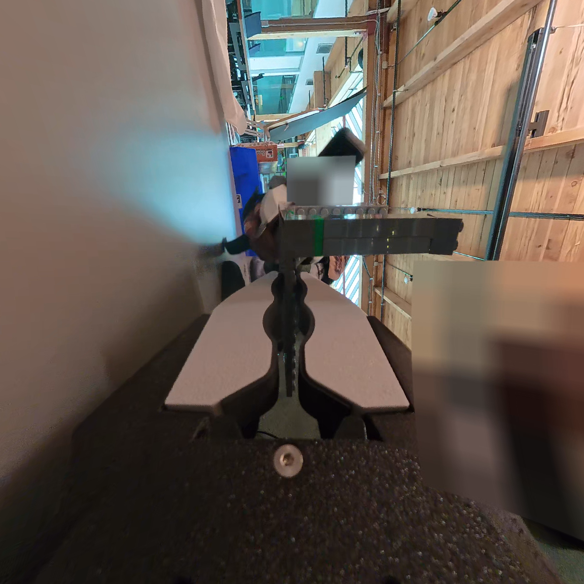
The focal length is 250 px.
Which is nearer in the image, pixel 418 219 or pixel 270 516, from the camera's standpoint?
pixel 270 516

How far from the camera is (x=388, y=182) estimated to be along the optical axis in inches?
183.70

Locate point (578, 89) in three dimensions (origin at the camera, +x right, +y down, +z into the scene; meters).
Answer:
(2.358, -1.661, 2.013)

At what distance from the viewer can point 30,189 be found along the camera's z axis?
76 mm

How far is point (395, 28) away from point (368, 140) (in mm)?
1642

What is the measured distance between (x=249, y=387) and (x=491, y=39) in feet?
14.66

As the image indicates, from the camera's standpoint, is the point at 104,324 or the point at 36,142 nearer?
the point at 36,142

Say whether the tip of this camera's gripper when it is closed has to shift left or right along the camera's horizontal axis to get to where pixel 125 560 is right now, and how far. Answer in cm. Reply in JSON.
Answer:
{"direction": "left", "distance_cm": 2.4}

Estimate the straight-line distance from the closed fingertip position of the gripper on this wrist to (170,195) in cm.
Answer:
12.1

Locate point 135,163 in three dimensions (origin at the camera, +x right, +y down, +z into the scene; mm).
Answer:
(-90, -74, 140)

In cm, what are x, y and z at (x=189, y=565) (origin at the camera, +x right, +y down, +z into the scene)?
(-1.6, 4.1, 3.7)

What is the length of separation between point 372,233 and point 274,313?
5.3cm

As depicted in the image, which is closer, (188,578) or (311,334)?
(188,578)

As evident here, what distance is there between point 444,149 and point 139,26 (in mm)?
4555

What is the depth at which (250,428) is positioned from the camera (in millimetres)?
189

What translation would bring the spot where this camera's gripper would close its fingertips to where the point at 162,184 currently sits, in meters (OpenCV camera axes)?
(-0.091, -0.068, 0.033)

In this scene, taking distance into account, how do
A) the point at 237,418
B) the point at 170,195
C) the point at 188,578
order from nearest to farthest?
the point at 188,578 → the point at 237,418 → the point at 170,195

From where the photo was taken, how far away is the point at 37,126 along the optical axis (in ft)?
0.27

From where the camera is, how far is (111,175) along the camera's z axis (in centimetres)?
11.7

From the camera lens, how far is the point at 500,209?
2.38 metres

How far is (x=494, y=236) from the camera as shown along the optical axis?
8.140 feet

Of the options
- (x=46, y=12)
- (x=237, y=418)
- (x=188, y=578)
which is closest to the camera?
(x=188, y=578)

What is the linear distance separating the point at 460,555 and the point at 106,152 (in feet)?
0.57

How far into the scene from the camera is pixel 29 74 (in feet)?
0.26

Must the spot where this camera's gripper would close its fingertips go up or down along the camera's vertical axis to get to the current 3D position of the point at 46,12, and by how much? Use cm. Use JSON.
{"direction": "up", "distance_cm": 9.3}

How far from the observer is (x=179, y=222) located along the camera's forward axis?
201 mm

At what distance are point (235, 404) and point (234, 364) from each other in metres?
0.01
